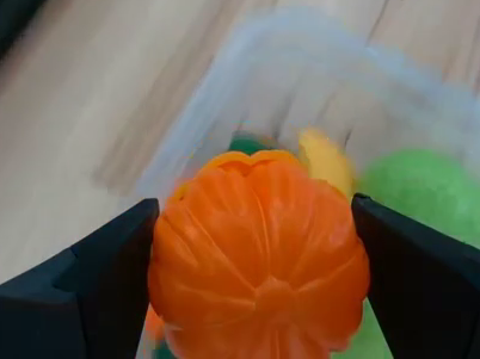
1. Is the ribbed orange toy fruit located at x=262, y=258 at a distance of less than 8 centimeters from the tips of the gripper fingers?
yep
